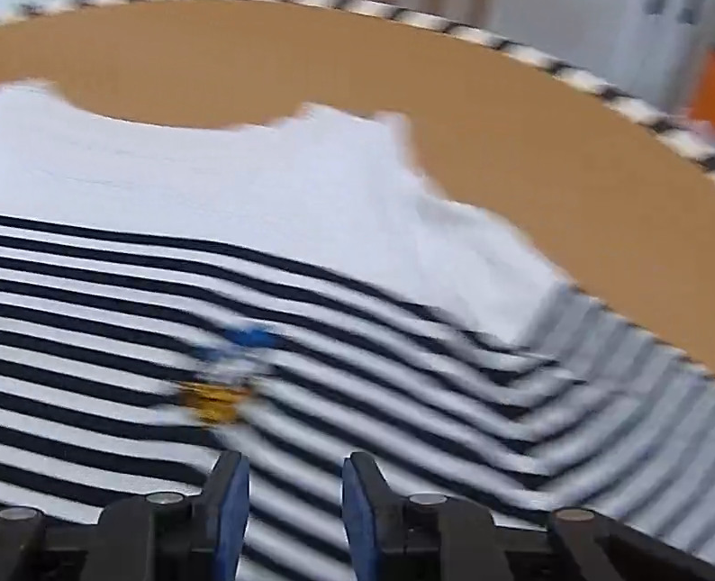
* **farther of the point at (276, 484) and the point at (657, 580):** the point at (276, 484)
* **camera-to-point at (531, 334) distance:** 10 inches
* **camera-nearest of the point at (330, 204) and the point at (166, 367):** the point at (166, 367)
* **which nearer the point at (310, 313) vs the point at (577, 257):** the point at (310, 313)
